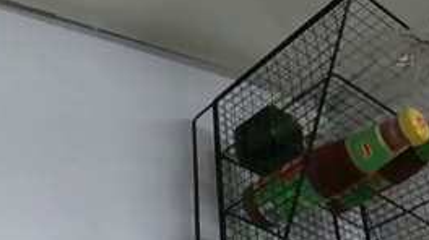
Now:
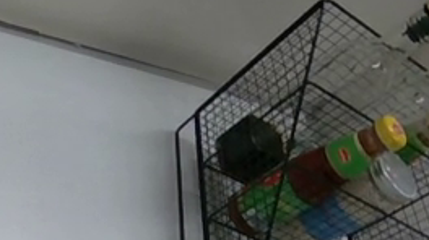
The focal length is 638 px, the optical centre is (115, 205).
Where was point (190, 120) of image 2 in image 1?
[208, 109]
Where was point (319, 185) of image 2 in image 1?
[338, 179]
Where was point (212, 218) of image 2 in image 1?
[229, 211]
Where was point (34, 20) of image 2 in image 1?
[52, 3]
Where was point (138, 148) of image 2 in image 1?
[155, 137]
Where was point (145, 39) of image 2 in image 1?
[164, 25]
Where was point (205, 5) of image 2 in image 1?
out of view
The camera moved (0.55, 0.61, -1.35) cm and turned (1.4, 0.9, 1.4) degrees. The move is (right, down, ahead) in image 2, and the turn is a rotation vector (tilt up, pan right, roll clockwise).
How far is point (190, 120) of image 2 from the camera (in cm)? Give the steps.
Same point in image 1: (208, 109)
Lens distortion: small
With the camera's turn undone = (208, 109) rotated by (-1.4, -0.9, -1.4) degrees = (195, 123)
Parallax in x = 195 - 190 = 5 px, too small to triangulate
Estimated depth ≈ 76.6 cm
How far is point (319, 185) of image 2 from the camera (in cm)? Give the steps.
Same point in image 1: (338, 179)
Lens distortion: small
With the camera's turn undone = (338, 179) rotated by (-1.4, -0.9, -1.4) degrees = (326, 189)
Parallax in x = 326 - 319 = 7 px, too small to triangulate
Estimated depth ≈ 62.0 cm
